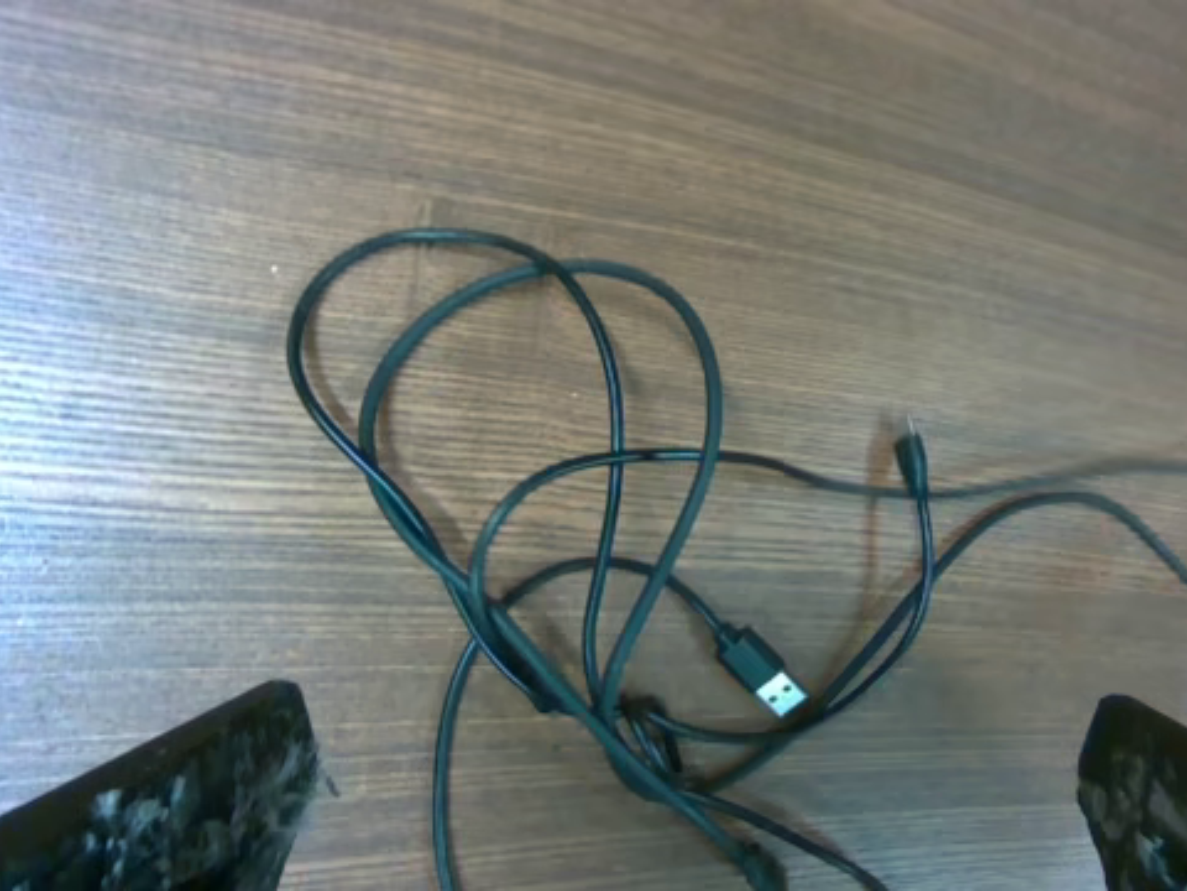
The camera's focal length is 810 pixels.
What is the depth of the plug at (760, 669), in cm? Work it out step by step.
True size ≈ 3.5 cm
Opposite edges: (723, 632), (798, 707)
Apparent size = √((798 - 723)² + (707 - 632)²) = 106 px
Depth = focal length × true size / apparent size = 810 × 3.5 / 106 = 26.7 cm
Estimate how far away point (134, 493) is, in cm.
19.9
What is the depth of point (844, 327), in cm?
28.6
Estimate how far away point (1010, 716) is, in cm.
29.7
